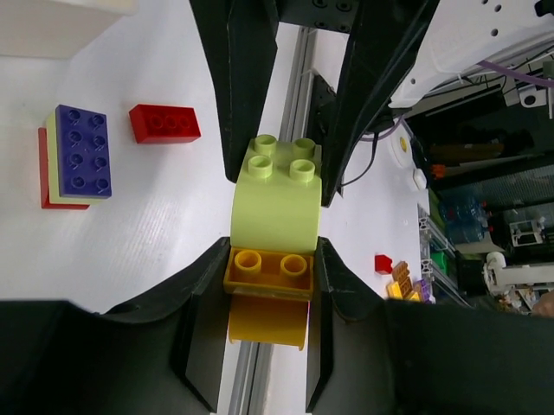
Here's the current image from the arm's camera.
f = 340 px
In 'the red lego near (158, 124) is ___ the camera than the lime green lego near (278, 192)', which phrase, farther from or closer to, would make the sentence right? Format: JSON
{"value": "farther from"}

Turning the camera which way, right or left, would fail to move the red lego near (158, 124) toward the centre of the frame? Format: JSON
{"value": "right"}

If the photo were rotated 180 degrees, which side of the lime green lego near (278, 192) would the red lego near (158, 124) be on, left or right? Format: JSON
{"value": "right"}

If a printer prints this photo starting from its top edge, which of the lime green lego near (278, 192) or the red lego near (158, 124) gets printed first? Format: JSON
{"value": "the red lego"}

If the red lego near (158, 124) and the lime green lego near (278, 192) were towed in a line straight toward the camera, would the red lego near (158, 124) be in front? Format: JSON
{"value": "no"}

